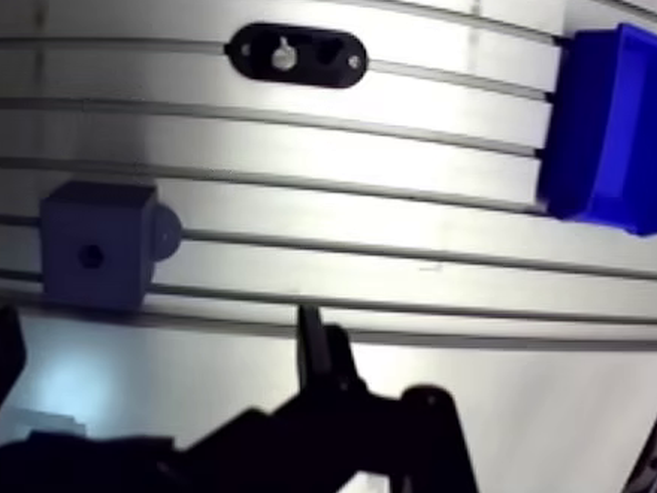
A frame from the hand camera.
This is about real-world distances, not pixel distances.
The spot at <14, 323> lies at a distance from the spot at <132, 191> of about 28 cm.
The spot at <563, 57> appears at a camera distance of 45 cm.
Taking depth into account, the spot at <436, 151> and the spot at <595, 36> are 17 cm apart.
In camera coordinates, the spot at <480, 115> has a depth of 46 cm.
